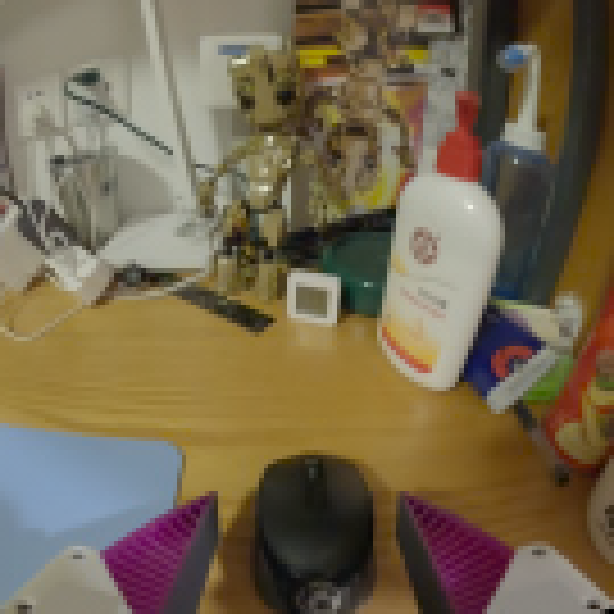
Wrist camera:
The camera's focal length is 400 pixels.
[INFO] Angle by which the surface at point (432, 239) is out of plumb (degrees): 0°
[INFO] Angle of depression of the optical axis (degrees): 34°
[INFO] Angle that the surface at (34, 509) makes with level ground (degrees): 0°
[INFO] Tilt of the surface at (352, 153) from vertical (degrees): 2°
